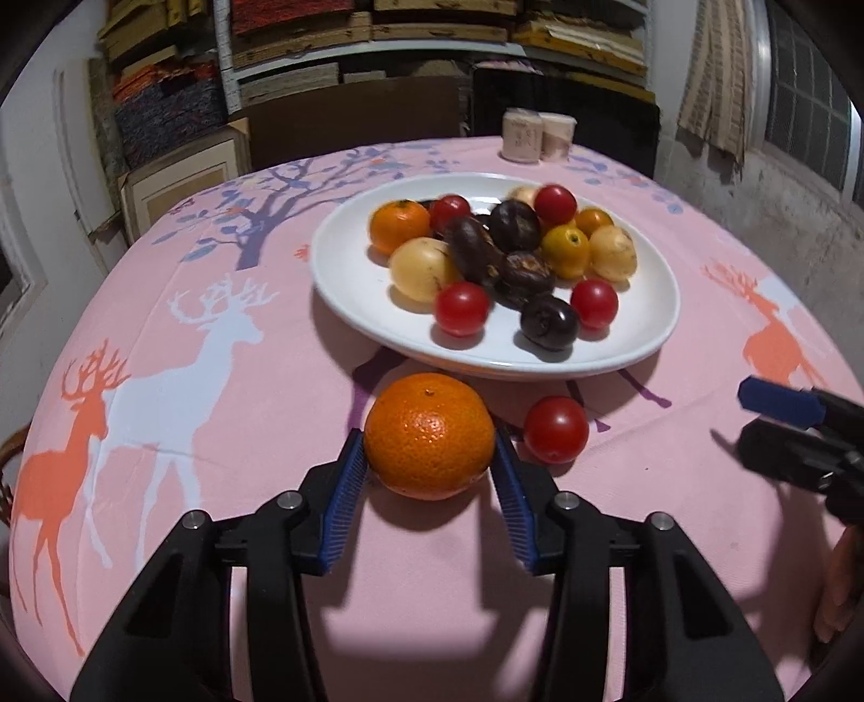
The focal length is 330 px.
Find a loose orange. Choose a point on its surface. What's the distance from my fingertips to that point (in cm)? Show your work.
Where the fingertips would meet: pixel (426, 442), depth ≈ 13.1 cm
Loose orange: pixel (429, 431), depth ≈ 9.9 cm
Forward = object depth − fingertip depth = 9.9 − 13.1 = -3.2 cm
Right of the fingertips ≈ 0.1 cm
Down from the fingertips ≈ -1.2 cm
Distance = √(forward² + right² + down²) = √((-3.2)² + 0.1² + (-1.2)²) = 3.4 cm
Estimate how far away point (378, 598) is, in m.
0.100
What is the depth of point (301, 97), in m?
0.898
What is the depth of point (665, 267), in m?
0.190
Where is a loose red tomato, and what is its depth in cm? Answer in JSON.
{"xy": [555, 430], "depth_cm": 12.6}
